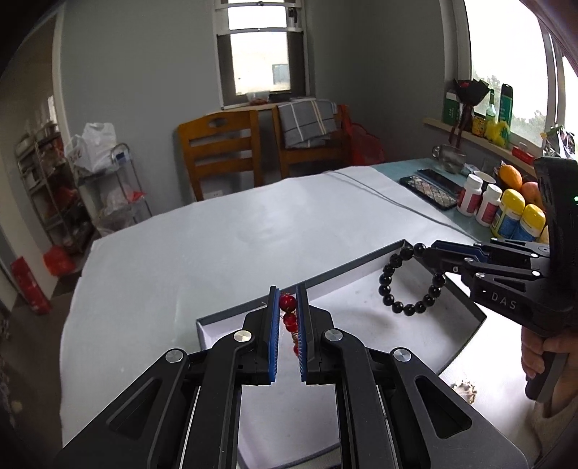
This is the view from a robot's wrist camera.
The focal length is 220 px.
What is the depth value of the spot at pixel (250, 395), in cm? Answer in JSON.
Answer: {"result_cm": 18.0}
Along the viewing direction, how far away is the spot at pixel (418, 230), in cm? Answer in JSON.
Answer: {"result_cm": 37.0}
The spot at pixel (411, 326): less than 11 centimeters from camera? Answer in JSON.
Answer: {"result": false}
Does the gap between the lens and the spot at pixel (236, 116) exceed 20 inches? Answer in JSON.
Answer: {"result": true}
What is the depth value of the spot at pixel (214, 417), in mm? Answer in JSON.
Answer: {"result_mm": 38}
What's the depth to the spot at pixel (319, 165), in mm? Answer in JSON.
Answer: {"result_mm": 1192}
